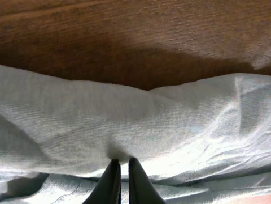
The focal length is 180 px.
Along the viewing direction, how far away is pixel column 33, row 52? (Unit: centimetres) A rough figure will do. about 8 centimetres
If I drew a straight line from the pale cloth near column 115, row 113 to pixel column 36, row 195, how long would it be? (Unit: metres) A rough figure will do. about 0.07 metres
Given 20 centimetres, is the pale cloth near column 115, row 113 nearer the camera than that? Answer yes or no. yes
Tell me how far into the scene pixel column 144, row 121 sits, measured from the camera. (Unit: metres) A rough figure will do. about 0.09 metres
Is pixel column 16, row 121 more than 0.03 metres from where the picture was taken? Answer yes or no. yes
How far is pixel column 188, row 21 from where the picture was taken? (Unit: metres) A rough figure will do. about 0.09 metres
